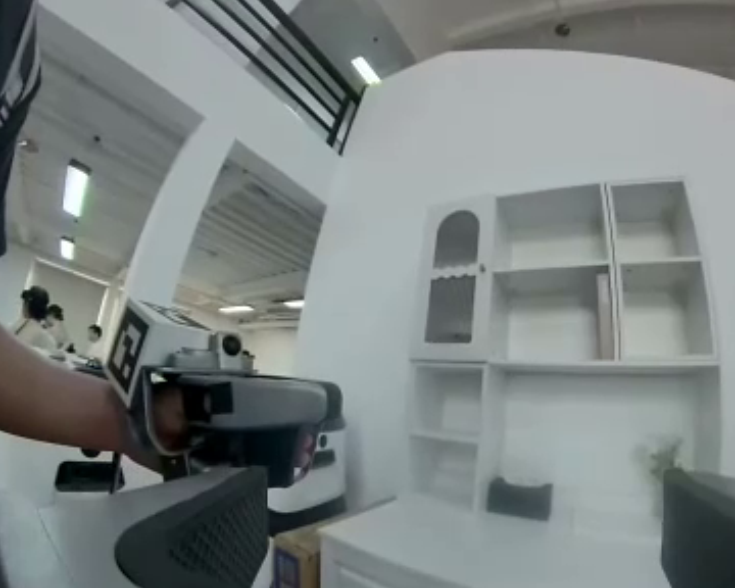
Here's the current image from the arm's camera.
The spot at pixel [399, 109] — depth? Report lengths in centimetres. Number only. 218.7
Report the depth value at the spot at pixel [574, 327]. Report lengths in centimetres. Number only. 97.6
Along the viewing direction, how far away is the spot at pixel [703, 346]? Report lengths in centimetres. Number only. 54.6
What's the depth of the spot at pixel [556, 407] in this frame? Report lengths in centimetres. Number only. 91.7
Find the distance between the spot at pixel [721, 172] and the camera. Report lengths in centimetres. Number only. 71.2
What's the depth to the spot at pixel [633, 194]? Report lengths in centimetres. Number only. 80.9
